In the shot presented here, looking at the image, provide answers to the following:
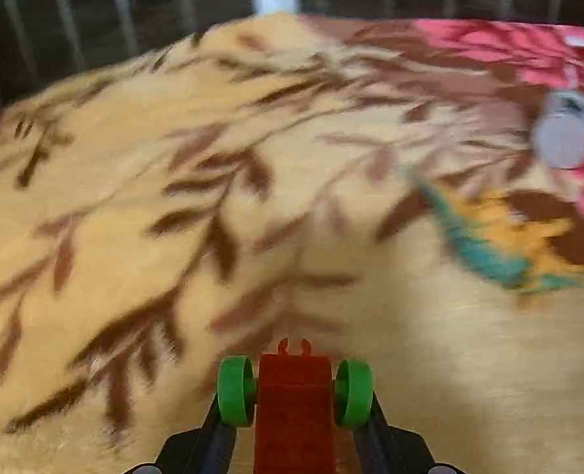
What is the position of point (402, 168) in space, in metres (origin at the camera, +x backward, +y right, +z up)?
(-0.257, 0.072, 0.047)

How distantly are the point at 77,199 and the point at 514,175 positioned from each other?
306 millimetres

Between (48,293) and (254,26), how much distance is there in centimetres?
39.9

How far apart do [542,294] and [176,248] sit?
0.661ft

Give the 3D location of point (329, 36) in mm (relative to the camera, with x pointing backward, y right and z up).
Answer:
(-463, 45, 256)

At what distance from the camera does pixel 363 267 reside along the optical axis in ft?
0.671

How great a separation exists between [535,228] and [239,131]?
216mm

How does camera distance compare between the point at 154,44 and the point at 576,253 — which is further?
the point at 154,44

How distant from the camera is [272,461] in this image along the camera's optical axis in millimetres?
76

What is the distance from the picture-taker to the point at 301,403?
0.300 feet

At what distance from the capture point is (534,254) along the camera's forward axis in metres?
0.177

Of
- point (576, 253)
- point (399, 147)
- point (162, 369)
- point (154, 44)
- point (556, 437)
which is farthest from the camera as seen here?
point (154, 44)

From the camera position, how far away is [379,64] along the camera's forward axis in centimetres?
39.5

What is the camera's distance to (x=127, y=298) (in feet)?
0.631

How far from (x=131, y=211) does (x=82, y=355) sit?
0.319ft

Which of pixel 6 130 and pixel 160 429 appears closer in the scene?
pixel 160 429

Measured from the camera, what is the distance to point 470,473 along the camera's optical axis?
11.2cm

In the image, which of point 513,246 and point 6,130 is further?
point 6,130

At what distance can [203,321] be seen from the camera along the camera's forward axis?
0.600 ft

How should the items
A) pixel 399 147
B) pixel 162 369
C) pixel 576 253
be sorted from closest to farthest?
pixel 162 369 → pixel 576 253 → pixel 399 147

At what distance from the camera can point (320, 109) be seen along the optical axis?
32.4 centimetres

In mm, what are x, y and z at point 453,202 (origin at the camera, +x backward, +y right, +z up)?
(-207, 87, 21)

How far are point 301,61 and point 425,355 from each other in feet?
1.127
